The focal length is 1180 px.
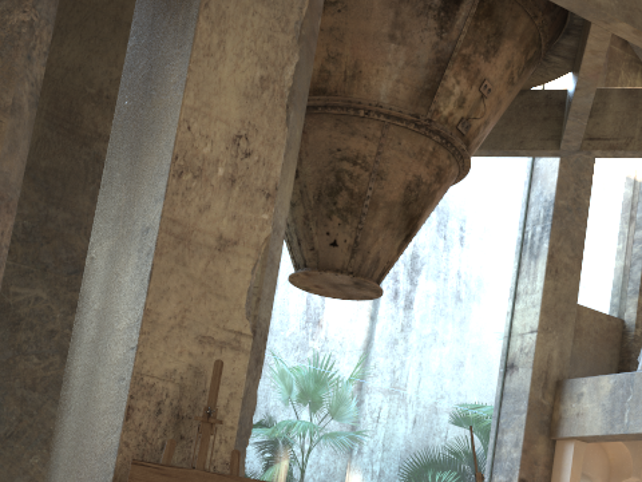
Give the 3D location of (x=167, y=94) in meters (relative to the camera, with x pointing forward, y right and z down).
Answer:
(6.48, -0.82, -0.77)

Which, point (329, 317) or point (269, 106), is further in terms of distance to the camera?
point (329, 317)

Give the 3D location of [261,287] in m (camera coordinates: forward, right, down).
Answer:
(7.92, -0.40, 0.31)

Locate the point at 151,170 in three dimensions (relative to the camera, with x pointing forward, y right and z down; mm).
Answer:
(6380, -899, -363)

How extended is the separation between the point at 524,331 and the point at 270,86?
27.6ft

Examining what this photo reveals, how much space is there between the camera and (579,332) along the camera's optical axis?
1454 centimetres

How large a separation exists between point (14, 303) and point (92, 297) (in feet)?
8.99

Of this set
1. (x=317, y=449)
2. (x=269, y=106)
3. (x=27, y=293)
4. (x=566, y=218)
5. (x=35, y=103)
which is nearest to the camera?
(x=269, y=106)

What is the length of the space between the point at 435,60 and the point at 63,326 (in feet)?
11.9

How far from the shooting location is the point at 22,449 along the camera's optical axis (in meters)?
9.29

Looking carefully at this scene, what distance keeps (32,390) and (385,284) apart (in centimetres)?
4796

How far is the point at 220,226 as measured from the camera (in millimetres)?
6231

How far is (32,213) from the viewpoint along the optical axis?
9.39m

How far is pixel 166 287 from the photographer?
19.7 feet

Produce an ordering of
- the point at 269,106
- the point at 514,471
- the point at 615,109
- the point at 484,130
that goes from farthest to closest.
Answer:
the point at 514,471 > the point at 615,109 > the point at 484,130 > the point at 269,106

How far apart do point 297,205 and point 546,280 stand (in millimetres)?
5299

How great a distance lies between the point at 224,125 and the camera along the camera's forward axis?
20.8 feet

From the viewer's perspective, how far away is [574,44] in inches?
439

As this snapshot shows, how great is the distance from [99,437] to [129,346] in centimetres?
50

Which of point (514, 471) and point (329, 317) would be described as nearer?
point (514, 471)

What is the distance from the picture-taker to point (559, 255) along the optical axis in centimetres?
1444

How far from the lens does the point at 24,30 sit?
7406 millimetres

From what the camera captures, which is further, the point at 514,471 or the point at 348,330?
the point at 348,330
